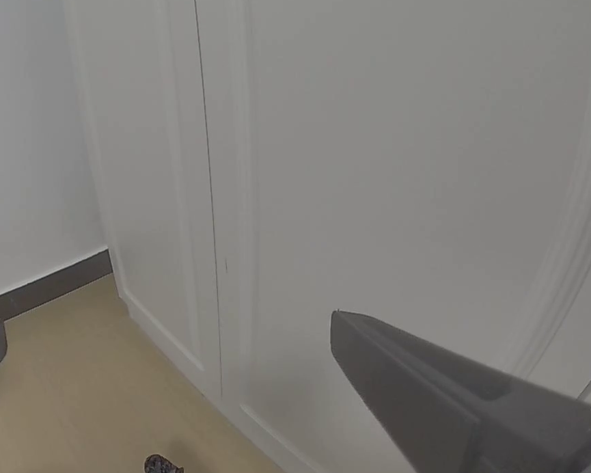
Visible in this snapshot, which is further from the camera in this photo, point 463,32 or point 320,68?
point 320,68

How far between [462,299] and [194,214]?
12.64 inches

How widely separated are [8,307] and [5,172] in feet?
1.340

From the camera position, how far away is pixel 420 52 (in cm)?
21.4

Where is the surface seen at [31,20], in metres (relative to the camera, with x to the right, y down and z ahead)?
(-0.580, -0.481, 0.543)

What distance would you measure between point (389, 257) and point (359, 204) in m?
0.049

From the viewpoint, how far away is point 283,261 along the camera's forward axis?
388mm

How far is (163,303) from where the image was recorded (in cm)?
66.4

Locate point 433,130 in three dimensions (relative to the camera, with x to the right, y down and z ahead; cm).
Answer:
(9.5, -6.5, 23.5)

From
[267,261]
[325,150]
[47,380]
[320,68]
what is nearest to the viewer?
[320,68]

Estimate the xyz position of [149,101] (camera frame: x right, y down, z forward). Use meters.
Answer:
(-0.185, -0.174, 0.410)

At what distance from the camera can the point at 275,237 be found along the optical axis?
37.8 centimetres

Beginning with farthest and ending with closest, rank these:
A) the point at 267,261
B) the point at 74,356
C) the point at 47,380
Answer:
1. the point at 74,356
2. the point at 47,380
3. the point at 267,261

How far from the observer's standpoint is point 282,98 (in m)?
0.293

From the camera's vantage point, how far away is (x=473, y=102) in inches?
8.33

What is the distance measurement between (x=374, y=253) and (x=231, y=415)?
0.530 metres

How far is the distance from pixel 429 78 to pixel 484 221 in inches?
3.90

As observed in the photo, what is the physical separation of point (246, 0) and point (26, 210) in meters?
0.817

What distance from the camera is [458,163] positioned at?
0.775ft

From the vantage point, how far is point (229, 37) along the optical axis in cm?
28.9

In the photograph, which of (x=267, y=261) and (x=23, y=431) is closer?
(x=267, y=261)

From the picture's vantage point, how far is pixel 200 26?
0.300 m

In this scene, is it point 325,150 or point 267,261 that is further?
point 267,261
